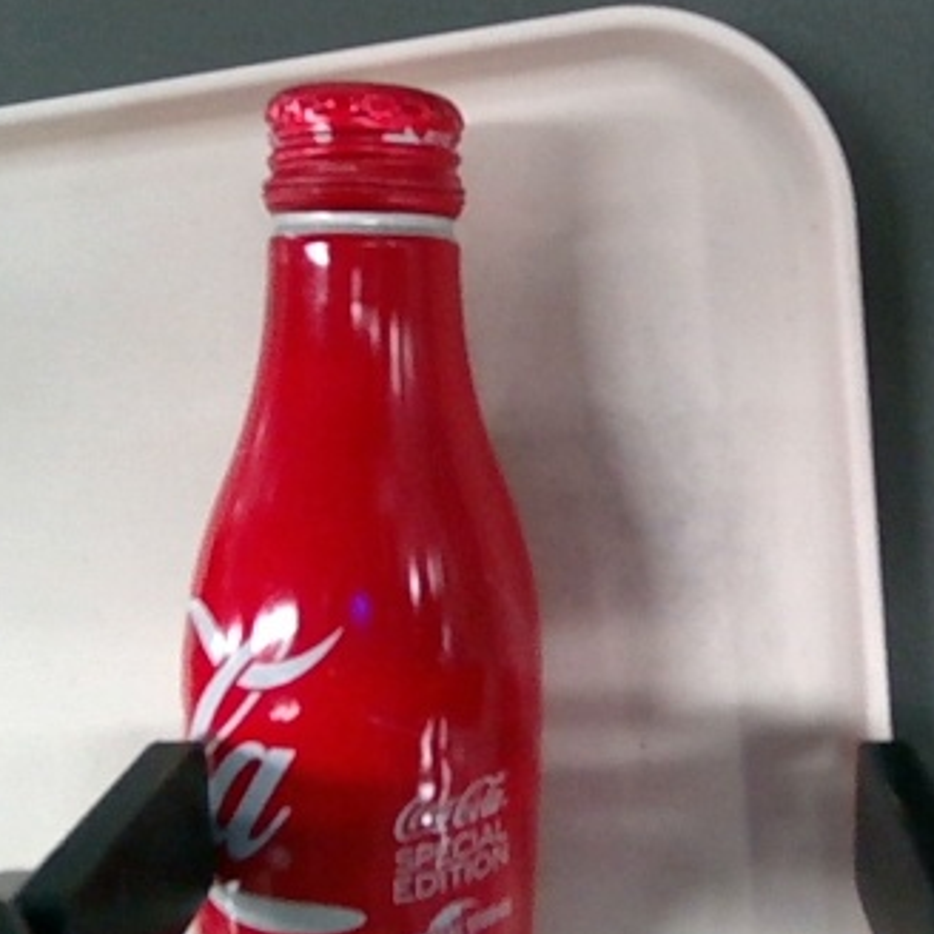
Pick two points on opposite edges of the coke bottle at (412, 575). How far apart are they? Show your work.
Real span: about 4.5 cm
Opposite edges: (197, 575), (531, 575)
Span in pixels = 531 - 197 = 334 px
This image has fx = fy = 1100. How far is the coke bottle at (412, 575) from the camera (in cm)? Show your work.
Depth = focal length * real span / span in pixels = 1100 * 4.5 / 334 = 14.8 cm
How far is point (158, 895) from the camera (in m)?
0.123
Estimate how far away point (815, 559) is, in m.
0.178
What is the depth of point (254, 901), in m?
0.139
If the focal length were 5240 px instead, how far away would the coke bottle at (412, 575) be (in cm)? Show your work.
Depth = focal length * real span / span in pixels = 5240 * 4.5 / 334 = 70.6 cm
